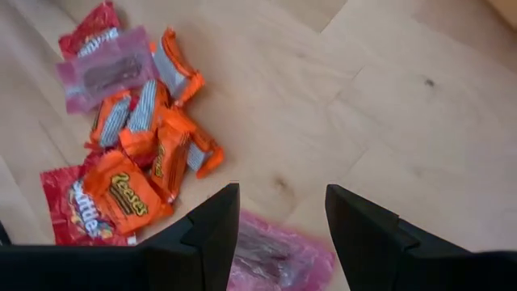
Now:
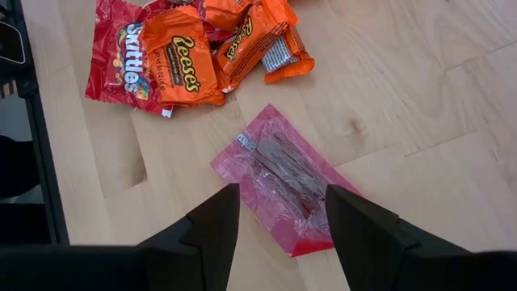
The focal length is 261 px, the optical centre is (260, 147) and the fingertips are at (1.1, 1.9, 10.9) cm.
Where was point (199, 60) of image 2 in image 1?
[138, 186]
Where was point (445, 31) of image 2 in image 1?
[313, 79]
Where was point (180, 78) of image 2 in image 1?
[130, 208]
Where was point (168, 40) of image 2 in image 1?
[108, 181]
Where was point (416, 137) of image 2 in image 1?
[331, 170]
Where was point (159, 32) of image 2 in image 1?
[98, 180]
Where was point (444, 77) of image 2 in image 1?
[328, 112]
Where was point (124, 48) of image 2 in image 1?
[76, 203]
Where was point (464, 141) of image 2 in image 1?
[368, 157]
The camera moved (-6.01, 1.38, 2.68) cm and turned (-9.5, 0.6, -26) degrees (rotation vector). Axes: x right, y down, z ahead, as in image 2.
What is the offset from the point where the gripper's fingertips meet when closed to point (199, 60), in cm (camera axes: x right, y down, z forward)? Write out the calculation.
Match in image 1: (138, 186)
Lens distortion: small
Corrected for the turn = (138, 186) rotated by (9.5, -0.6, 26) degrees = (139, 85)
Parallax in x = 139 - 199 = -60 px
Pixels from centre = 139 - 260 = -121 px
Depth = (focal length × move right - pixels from centre × move ahead) / parallax = (261 × (-6.01) - (-121) × 2.68) / (-60) = (-1568.61 - (-324.28)) / (-60) = -1244.33 / (-60) = 20.7 cm
Right of the camera ≈ -5.0 cm
Down from the camera ≈ -7.0 cm
Offset = (right, down, depth) - fingertips = (-5.0, -7.0, 20.7) - (1.1, 1.9, 10.9) = (-6.1, -8.9, 9.8) cm
Between the fingers? no
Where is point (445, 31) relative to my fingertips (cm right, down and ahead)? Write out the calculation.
Match in image 1: (313, 79)
Lens distortion: small
Corrected for the turn = (313, 79) rotated by (9.5, -0.6, 26) degrees = (348, 64)
Parallax in x = 348 - 445 = -97 px
Pixels from centre = 348 - 260 = 88 px
Depth = (focal length × move right - pixels from centre × move ahead) / parallax = (261 × (-6.01) - 88 × 2.68) / (-97) = (-1568.61 - 235.84) / (-97) = -1804.45 / (-97) = 18.6 cm
Right of the camera ≈ 13.3 cm
Down from the camera ≈ -8.4 cm
Offset = (right, down, depth) - fingertips = (13.3, -8.4, 18.6) - (1.1, 1.9, 10.9) = (12.2, -10.3, 7.7) cm
Between the fingers? no
